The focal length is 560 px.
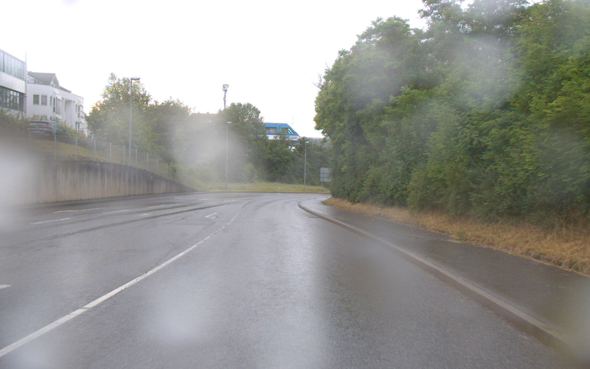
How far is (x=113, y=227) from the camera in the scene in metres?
18.1

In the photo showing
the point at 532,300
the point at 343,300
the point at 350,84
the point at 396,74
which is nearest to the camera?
the point at 532,300

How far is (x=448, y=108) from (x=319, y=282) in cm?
1368

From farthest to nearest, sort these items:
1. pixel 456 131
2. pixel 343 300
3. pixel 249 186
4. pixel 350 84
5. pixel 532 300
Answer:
pixel 249 186 → pixel 350 84 → pixel 456 131 → pixel 343 300 → pixel 532 300

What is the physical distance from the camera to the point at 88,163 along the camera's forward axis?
1275 inches

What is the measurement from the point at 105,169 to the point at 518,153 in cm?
2733

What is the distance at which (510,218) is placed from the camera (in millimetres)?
14303

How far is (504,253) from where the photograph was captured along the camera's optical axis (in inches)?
460

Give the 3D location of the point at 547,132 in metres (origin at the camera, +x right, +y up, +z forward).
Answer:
(5.21, 1.02, 11.59)

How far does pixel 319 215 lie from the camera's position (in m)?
27.4

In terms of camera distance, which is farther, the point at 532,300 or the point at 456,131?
the point at 456,131

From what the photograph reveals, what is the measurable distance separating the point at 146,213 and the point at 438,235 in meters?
14.3

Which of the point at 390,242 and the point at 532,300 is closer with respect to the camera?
the point at 532,300

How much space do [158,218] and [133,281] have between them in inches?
551

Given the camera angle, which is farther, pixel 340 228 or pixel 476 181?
pixel 340 228

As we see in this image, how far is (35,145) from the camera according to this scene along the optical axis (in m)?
30.4

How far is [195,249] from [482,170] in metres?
8.23

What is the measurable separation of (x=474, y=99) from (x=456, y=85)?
0.80m

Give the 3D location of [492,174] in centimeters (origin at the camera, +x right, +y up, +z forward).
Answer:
(533, 26, 1519)

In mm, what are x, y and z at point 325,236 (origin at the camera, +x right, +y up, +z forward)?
(885, -1449, 16556)

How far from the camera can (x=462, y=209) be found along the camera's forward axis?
1730 cm

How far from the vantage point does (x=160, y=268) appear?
32.4 ft

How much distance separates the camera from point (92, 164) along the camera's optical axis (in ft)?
108
